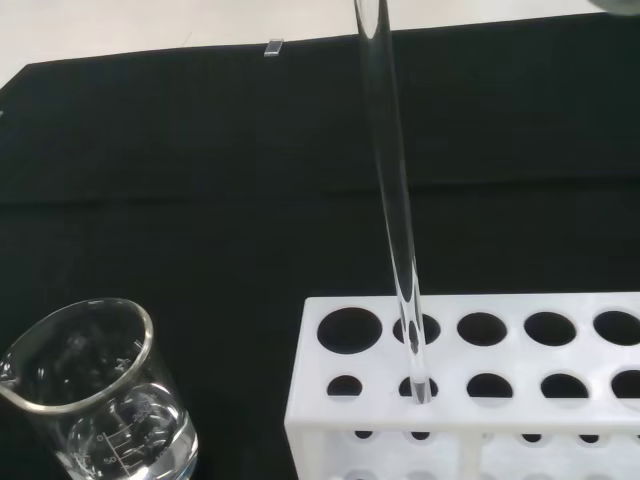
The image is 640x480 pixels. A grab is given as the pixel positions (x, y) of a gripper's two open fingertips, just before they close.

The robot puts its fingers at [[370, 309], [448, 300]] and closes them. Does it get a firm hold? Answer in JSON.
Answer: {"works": true}

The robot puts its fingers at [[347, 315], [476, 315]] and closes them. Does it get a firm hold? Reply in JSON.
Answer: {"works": true}

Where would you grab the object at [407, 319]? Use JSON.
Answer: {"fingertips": [[374, 306], [443, 303]]}

